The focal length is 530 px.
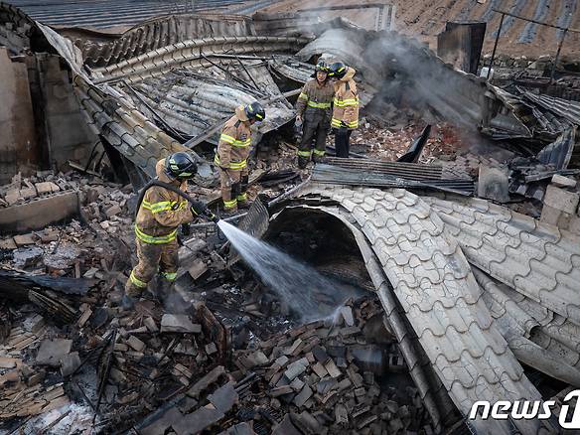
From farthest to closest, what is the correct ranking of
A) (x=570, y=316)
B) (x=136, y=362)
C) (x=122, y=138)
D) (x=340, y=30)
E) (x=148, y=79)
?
(x=340, y=30)
(x=148, y=79)
(x=122, y=138)
(x=136, y=362)
(x=570, y=316)

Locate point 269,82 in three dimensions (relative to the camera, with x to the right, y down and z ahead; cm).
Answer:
(-45, -296, 1164)

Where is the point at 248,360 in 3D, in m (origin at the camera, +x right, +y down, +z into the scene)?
(-0.41, 1.40, 5.21)

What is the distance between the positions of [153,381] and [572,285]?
378 centimetres

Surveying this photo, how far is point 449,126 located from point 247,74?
4385 mm

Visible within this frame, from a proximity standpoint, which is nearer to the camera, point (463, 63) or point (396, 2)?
point (463, 63)

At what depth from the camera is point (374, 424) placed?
4.58 m

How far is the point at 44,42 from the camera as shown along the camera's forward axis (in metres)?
9.19

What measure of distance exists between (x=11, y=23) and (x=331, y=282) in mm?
7860

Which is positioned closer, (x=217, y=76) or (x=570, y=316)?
(x=570, y=316)

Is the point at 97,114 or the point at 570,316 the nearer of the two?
the point at 570,316

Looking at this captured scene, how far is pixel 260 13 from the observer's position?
1339 cm

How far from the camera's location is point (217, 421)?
14.9 feet

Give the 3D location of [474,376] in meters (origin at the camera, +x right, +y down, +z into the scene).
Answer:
(1.40, 1.21, 4.06)

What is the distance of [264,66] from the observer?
12.2 metres

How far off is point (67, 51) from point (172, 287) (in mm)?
5453

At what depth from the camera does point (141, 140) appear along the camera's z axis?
8.51 m

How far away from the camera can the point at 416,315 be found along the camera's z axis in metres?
4.33

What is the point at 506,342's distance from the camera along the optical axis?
421 cm

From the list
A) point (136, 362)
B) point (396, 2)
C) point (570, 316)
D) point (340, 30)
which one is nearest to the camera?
point (570, 316)

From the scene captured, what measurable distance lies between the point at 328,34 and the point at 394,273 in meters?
9.62

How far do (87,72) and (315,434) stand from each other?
8071mm

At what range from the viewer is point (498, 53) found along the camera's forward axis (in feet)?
58.6
